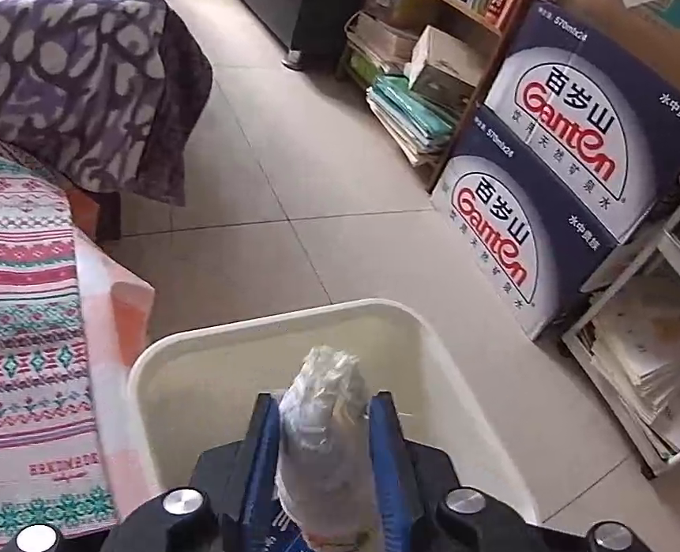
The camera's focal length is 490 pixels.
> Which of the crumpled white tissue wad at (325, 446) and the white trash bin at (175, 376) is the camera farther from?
white trash bin
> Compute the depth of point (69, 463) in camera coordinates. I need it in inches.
8.6
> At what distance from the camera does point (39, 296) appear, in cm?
27.8
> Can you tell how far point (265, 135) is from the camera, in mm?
981
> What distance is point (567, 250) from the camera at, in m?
0.715
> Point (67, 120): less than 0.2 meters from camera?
No.
